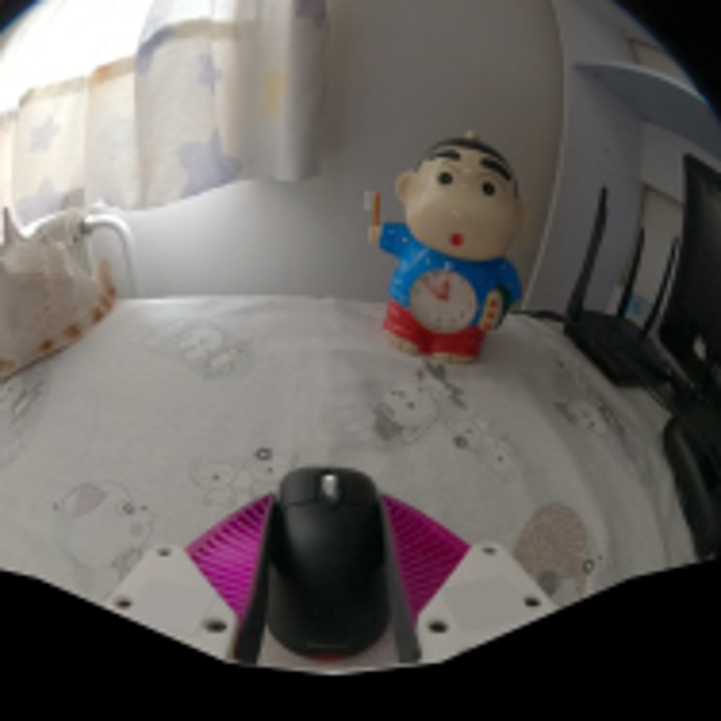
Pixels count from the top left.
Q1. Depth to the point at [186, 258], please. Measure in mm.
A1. 609 mm

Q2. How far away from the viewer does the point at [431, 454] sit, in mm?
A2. 246 mm

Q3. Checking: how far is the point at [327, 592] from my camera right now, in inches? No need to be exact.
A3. 4 in

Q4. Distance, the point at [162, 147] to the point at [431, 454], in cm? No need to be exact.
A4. 51 cm

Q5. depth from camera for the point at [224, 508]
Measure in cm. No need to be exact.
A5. 19 cm

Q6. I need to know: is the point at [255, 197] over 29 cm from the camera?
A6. yes

